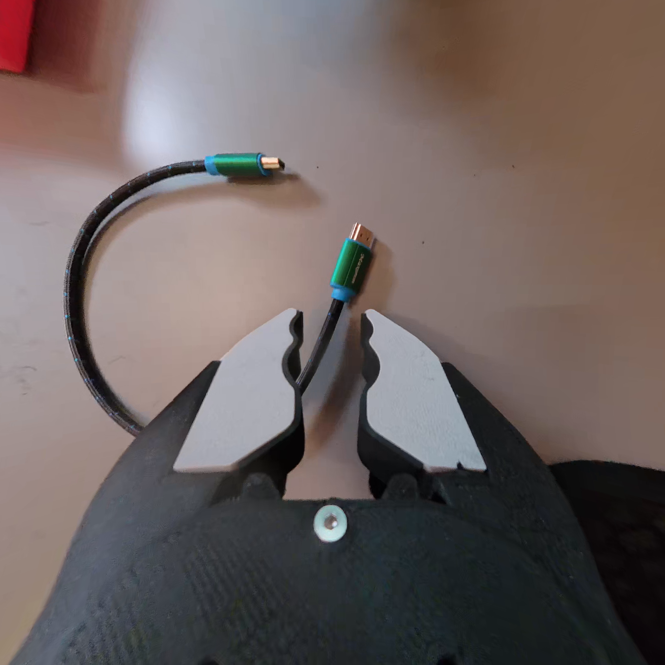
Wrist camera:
Prompt: How far does the surface at x=56, y=169 sit from the surface at x=110, y=24? Reply in plain English.
Response: ~3.7 inches

Prompt: Guess how far the surface at x=110, y=24 is from the lens. Reply in plain English.
Response: I'd say 6.7 inches.

Prompt: distance from camera to the surface at x=650, y=70? Reply in plain English.
Response: It's 5.7 inches away.

Prompt: which one is more distant the surface at x=56, y=169 or the surface at x=653, y=404
Reply in plain English.
Response: Probably the surface at x=56, y=169.

